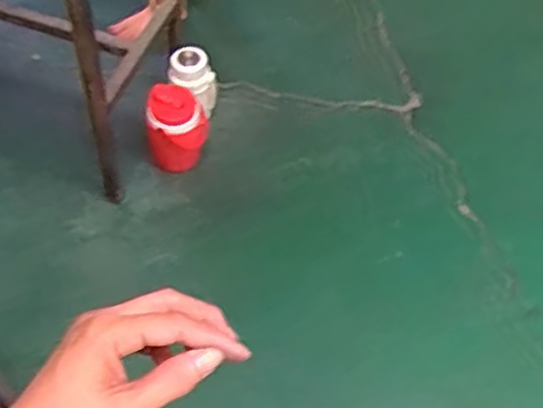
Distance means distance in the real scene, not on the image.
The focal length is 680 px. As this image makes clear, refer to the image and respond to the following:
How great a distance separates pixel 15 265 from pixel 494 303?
1.07 metres

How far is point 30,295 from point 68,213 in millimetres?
221

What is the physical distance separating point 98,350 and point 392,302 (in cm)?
126.4

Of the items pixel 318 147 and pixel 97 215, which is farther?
pixel 318 147

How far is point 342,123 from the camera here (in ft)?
5.84

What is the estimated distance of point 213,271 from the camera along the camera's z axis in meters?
1.49

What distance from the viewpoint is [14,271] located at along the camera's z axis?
1.45 m

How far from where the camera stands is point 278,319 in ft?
4.89

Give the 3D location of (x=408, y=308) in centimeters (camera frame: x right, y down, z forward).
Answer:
(30.4, 23.3, 153.7)

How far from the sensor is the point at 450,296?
5.143ft

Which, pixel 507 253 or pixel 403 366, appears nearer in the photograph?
pixel 403 366

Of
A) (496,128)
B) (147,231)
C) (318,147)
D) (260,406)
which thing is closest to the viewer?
(260,406)

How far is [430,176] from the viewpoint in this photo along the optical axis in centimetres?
174.0

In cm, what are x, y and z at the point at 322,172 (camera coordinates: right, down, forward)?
(12.3, -7.6, 167.9)

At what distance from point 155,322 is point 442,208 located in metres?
1.43

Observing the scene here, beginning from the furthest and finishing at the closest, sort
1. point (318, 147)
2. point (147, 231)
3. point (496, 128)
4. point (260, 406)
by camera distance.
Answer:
1. point (496, 128)
2. point (318, 147)
3. point (147, 231)
4. point (260, 406)

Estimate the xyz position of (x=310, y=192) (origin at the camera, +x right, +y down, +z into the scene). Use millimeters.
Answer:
(91, -27, 1609)

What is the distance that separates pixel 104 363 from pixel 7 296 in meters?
1.20

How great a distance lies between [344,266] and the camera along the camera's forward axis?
1.56 m

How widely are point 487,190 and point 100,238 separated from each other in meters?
0.96

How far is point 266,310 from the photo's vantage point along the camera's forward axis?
4.885ft

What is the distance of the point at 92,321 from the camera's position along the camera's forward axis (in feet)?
1.16
